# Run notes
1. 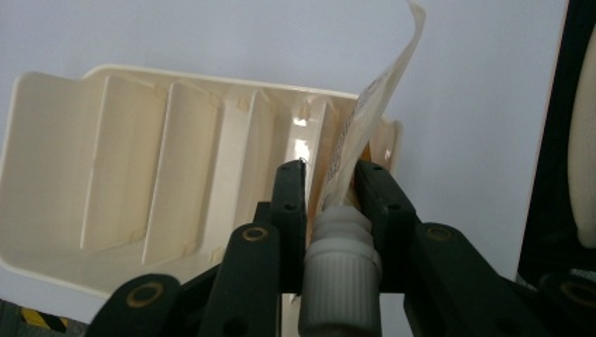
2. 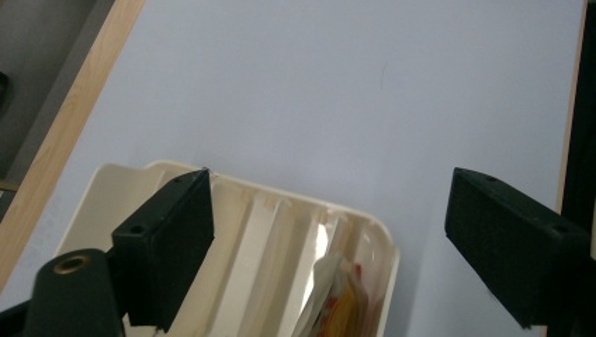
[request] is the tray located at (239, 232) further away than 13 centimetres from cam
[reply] yes
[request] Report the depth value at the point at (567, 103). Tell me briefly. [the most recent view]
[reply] Roughly 25.0 centimetres from the viewpoint.
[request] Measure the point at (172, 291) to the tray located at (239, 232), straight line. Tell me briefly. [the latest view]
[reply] Looks like 21.4 centimetres.
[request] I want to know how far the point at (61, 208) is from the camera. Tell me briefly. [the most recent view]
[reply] Close to 35.1 centimetres.
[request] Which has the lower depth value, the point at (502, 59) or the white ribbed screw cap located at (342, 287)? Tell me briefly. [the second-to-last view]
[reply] Closer: the white ribbed screw cap located at (342, 287)
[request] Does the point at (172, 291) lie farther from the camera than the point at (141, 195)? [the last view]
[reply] no
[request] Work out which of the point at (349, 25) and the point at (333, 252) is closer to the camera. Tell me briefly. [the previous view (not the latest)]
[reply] The point at (333, 252), it seems.
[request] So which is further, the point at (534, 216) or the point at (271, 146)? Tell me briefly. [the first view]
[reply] The point at (534, 216) is more distant.
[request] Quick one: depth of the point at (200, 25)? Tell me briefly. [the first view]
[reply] The depth is 26.2 centimetres.
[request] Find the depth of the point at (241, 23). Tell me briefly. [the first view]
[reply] Estimated at 25.6 centimetres.
